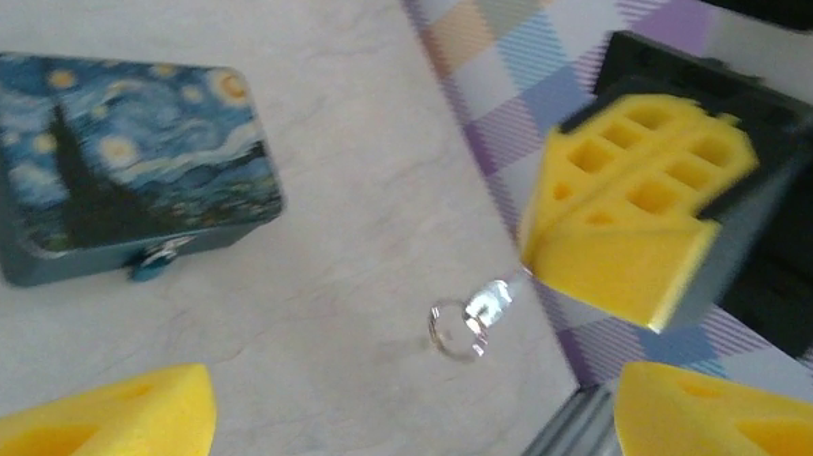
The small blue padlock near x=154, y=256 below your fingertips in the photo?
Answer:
no
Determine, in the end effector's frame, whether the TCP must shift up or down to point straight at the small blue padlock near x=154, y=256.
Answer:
down
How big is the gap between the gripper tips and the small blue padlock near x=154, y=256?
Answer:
32.4 cm
